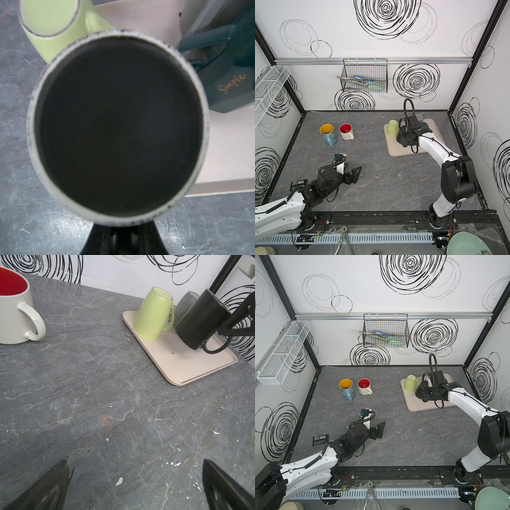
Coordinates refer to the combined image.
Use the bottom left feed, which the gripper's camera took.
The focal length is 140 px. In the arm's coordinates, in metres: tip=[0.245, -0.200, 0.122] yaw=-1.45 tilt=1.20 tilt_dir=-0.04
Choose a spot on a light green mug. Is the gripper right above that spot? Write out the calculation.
Light green mug: pixel (152, 315)
Where the gripper would land: (101, 486)
Offset right in the picture ≈ 0.061 m
Offset up in the picture ≈ 0.330 m
Picture right, in the arm's axes = (cos(yaw), sin(yaw)) = (cos(-1.45), sin(-1.45)) = (0.121, -0.993)
Picture up, in the arm's axes = (-sin(yaw), cos(yaw)) = (0.993, 0.121)
Move = offset right · picture right + offset up · picture up = 0.061 · (0.121, -0.993) + 0.330 · (0.993, 0.121) = (0.335, -0.021) m
Target = tip + move = (0.245, -0.200) + (0.335, -0.021) = (0.580, -0.221) m
Length of the move = √(0.335² + (-0.021)²) = 0.336 m
Lined up (within 0.02 m)? 0.336 ≥ 0.02, so no
